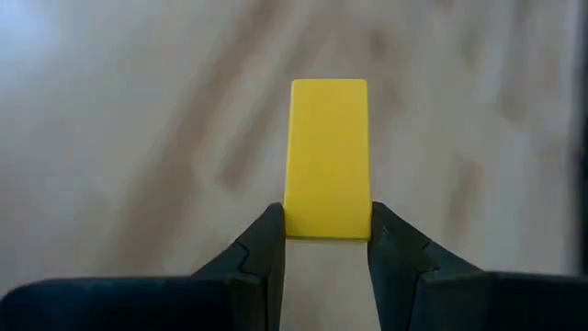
Check if the yellow block at (328, 158) is closer to camera than the spot at pixel (419, 168). Answer yes or no. yes
In this picture, how far from the camera is the spot at pixel (407, 44)? Reply in plain English. 36.8 cm, roughly.
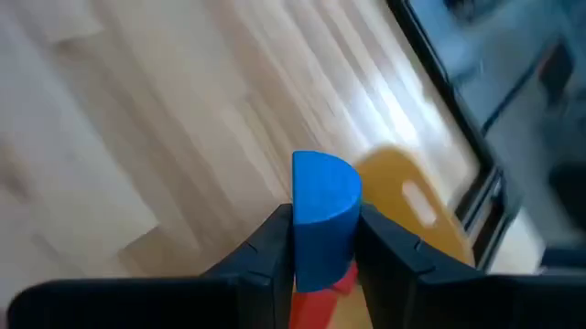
Check if the spot at pixel (28, 177) is closer to camera than the blue block at (324, 212). Answer yes or no. no
In this picture, how far from the camera is the spot at pixel (108, 34)? Reply in plain English. 22.2 cm, roughly.
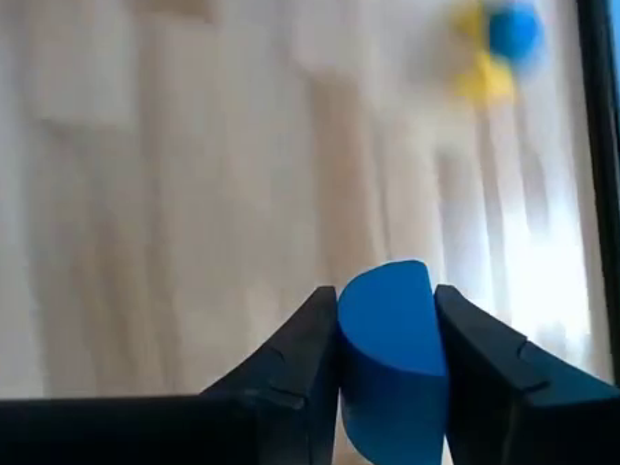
Check if the spot at pixel (218, 26) is closer to camera than the blue block at (390, 340). Answer yes or no. no
In this picture, how far from the camera is the spot at pixel (552, 442)? Reply in plain English. 4.9 cm, roughly.
